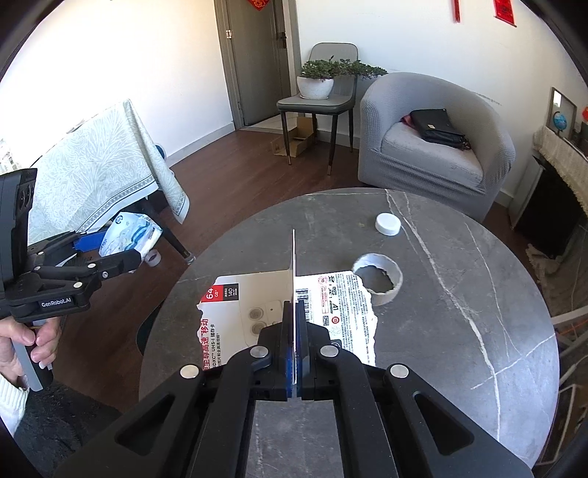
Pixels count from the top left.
Prompt: The surface at column 190, row 239 or the surface at column 210, row 398: which one is nearer the camera?
Response: In this photo, of the surface at column 190, row 239 and the surface at column 210, row 398, the one closer to the camera is the surface at column 210, row 398.

Prompt: How far are the surface at column 190, row 239 and the surface at column 210, row 398 from each other (m)?
Response: Going straight from the surface at column 190, row 239 to the surface at column 210, row 398 covers 1.084 m.

Prompt: Could you estimate how far the surface at column 102, row 195 is from the camera (m)?
Response: In this image, the depth of the surface at column 102, row 195 is roughly 0.435 m.

Prompt: Can you tell how far the surface at column 402, row 352 is from the camera (m)?
Response: Seen from the camera, the surface at column 402, row 352 lies at a depth of 0.160 m.

Prompt: What's the depth of the surface at column 232, row 185 in this frame (m)?
Response: From the look of it, the surface at column 232, row 185 is 1.325 m from the camera.

Prompt: how far is the surface at column 102, row 195 from the surface at column 340, row 225 in real life
Report lengths in m.
Response: distance from the surface at column 340, row 225 to the surface at column 102, row 195 is roughly 0.609 m

Prompt: Distance of the surface at column 115, row 230 from the lens (m)?
Response: The distance from the camera to the surface at column 115, row 230 is 0.182 m.

